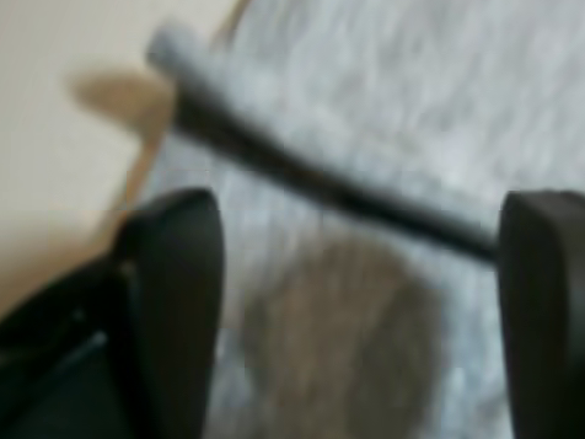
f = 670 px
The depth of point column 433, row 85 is 16.1 centimetres.
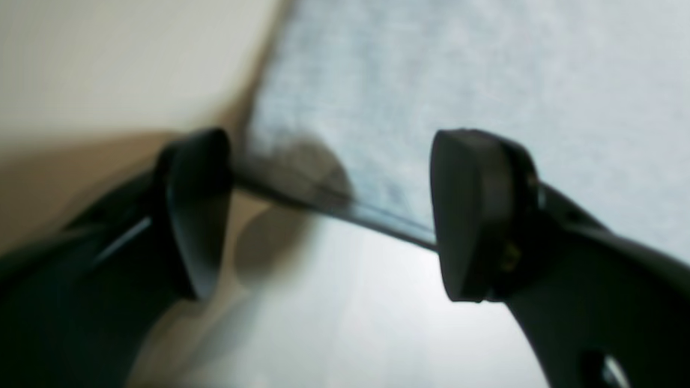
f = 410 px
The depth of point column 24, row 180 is 9.4 centimetres.
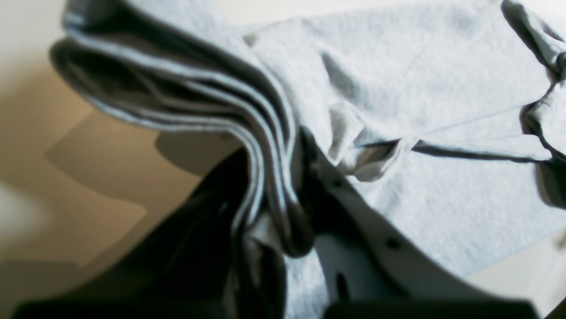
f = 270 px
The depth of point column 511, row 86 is 19.3 centimetres.
